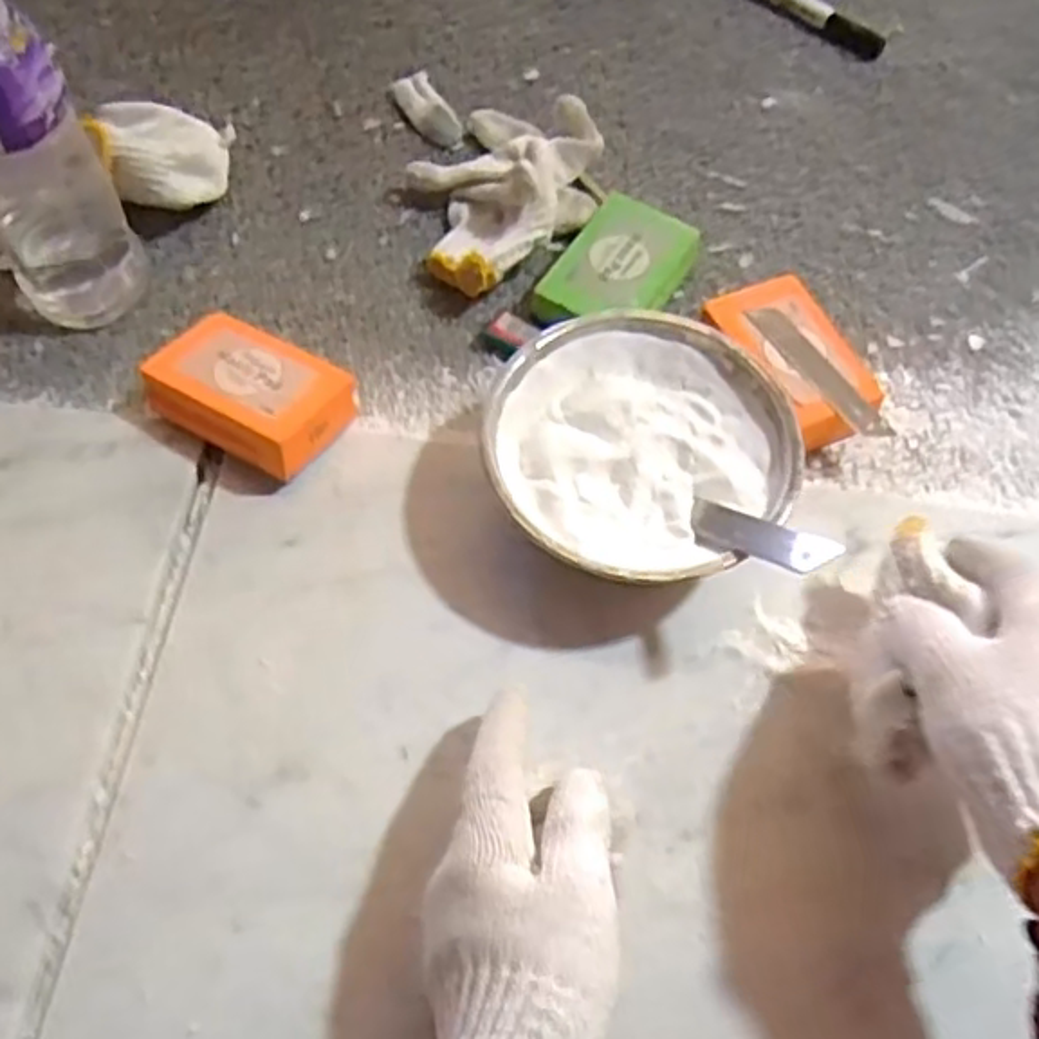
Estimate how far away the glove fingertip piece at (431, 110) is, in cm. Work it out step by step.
Edges: (402, 78), (456, 149)
Actual size ≈ 5.8 cm
Size in the image = √((456 − 402)² + (149 − 78)²) = 89 px
Focal length ≈ 1010 px
Distance from the camera = focal length × actual size / size in the image = 1010 × 5.8 / 89 = 65.8 cm
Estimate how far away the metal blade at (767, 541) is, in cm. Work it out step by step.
Edges: (691, 512), (838, 557)
Actual size ≈ 6.8 cm
Size in the image = √((838 − 691)² + (557 − 512)²) = 154 px
Distance from the camera = focal length × actual size / size in the image = 1010 × 6.8 / 154 = 44.6 cm
